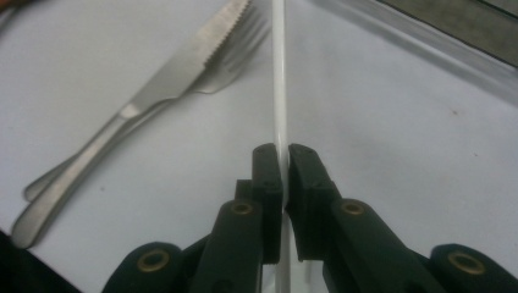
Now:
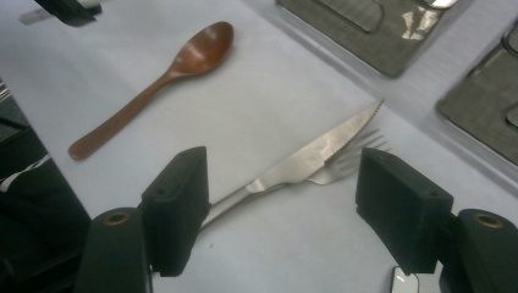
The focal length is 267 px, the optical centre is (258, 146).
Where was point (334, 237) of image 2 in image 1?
[233, 146]
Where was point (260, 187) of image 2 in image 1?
[134, 111]
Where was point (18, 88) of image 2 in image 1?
out of view
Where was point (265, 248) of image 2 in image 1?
[161, 176]
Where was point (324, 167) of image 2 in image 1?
[208, 72]
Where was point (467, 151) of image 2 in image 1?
[368, 18]
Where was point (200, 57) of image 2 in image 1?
out of view
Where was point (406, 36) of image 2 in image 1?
out of view
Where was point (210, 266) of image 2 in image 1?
[106, 209]
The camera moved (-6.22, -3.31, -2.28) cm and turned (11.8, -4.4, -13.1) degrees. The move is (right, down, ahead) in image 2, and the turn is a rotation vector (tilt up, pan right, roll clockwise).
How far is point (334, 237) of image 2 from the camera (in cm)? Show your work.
Same point in image 1: (233, 146)
Lens distortion: small
With the camera's turn undone = (233, 146) rotated by (-11.8, 4.4, 13.1) degrees = (247, 198)
Shift in x = 247 − 334 = -87 px
Pixels from centre = 247 − 258 = -11 px
Depth = (focal length × move right − pixels from centre × move ahead) ÷ shift = (267 × (-6.22) − (-11) × (-2.28)) ÷ (-87) = (-1660.74 − 25.08) ÷ (-87) = -1685.82 ÷ (-87) = 19.4 cm
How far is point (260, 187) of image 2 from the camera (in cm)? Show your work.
Same point in image 1: (134, 111)
Lens distortion: small
With the camera's turn undone = (134, 111) rotated by (-11.8, 4.4, 13.1) degrees = (164, 142)
Shift in x = 164 − 260 = -96 px
Pixels from centre = 164 − 258 = -94 px
Depth = (focal length × move right − pixels from centre × move ahead) ÷ shift = (267 × (-6.22) − (-94) × (-2.28)) ÷ (-96) = (-1660.74 − 214.32) ÷ (-96) = -1875.06 ÷ (-96) = 19.5 cm
